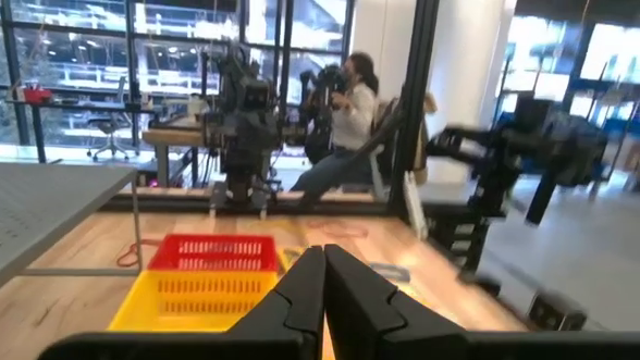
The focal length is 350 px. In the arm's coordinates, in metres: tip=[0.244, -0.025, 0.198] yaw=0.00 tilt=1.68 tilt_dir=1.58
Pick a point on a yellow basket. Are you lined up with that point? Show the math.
Yellow basket: pixel (179, 300)
Where the gripper would land if lowered straight down: below the image
Offset right in the image ≈ -0.130 m
Offset up in the image ≈ 0.264 m
Image right, in the arm's axes = (cos(yaw), sin(yaw)) = (cos(0.00), sin(0.00)) = (1.000, 0.000)
Image up, in the arm's axes = (-sin(yaw), cos(yaw)) = (0.000, 1.000)
Move = offset right × image right + offset up × image up = -0.130 × (1.000, 0.000) + 0.264 × (0.000, 1.000) = (-0.130, 0.264) m
Goal = tip + move = (0.244, -0.025) + (-0.130, 0.264) = (0.114, 0.239) m
Distance to move = √((-0.130)² + 0.264²) = 0.294 m
Lined up (within 0.02 m)? 0.294 ≥ 0.02, so no
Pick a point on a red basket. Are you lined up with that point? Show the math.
Red basket: pixel (188, 251)
Where the gripper would land if lowered straight down: below the image
Offset right in the image ≈ -0.151 m
Offset up in the image ≈ 0.373 m
Image right, in the arm's axes = (cos(yaw), sin(yaw)) = (cos(0.00), sin(0.00)) = (1.000, 0.000)
Image up, in the arm's axes = (-sin(yaw), cos(yaw)) = (0.000, 1.000)
Move = offset right × image right + offset up × image up = -0.151 × (1.000, 0.000) + 0.373 × (0.000, 1.000) = (-0.151, 0.373) m
Goal = tip + move = (0.244, -0.025) + (-0.151, 0.373) = (0.093, 0.348) m
Distance to move = √((-0.151)² + 0.373²) = 0.402 m
Lined up (within 0.02 m)? 0.402 ≥ 0.02, so no
